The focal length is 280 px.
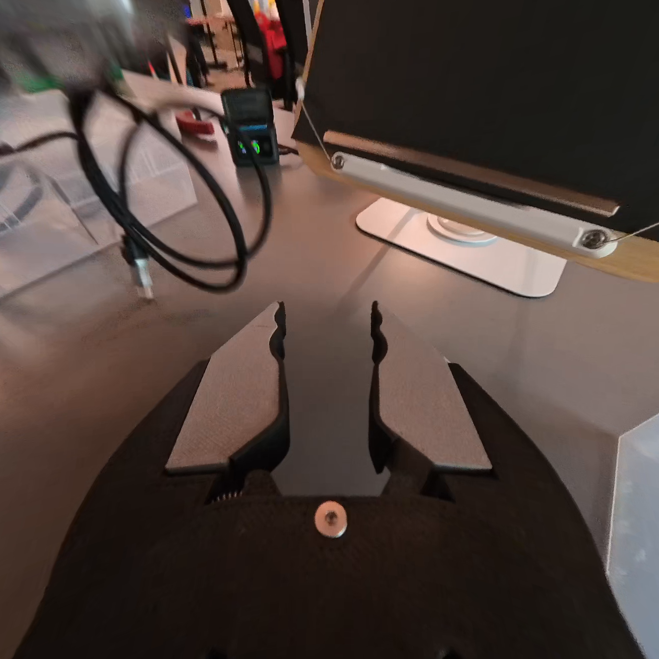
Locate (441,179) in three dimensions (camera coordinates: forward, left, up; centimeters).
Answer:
(20.6, -8.4, 11.2)

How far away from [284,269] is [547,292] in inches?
10.16

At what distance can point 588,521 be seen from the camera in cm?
15.4

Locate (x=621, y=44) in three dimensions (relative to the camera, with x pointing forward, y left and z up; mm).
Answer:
(150, -158, 155)

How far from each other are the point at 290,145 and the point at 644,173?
0.51m

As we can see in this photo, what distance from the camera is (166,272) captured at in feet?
0.96

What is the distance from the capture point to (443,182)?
0.678 feet

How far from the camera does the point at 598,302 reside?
0.26 meters

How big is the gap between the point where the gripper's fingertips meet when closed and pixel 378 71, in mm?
198

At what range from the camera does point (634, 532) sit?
13.9 cm

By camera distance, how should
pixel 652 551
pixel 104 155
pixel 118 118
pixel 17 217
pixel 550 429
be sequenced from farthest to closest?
pixel 118 118
pixel 104 155
pixel 17 217
pixel 550 429
pixel 652 551

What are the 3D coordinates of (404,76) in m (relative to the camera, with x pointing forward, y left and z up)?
(0.205, -0.056, 0.188)

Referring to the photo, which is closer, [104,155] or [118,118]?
[104,155]

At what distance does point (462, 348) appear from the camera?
0.23m

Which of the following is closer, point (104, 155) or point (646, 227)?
point (646, 227)

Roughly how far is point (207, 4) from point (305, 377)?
224.08 inches

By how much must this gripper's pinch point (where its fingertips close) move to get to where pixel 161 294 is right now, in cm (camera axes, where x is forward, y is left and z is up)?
(11.8, 16.4, 2.1)

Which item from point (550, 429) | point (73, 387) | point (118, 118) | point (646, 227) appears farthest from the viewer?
point (118, 118)

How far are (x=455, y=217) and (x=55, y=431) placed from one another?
1.071ft

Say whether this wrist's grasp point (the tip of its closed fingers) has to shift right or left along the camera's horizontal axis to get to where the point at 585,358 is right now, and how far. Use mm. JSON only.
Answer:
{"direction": "right", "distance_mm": 204}

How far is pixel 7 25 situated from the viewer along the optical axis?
7.8 centimetres

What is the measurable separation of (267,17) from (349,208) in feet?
9.73

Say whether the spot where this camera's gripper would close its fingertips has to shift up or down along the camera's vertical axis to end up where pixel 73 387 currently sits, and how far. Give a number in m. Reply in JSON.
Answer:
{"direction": "down", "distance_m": 0.058}

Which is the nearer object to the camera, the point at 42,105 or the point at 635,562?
the point at 635,562

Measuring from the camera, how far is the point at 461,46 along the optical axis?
18.5 centimetres

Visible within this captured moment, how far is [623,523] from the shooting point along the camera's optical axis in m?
0.15

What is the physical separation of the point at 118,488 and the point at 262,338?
0.191 ft
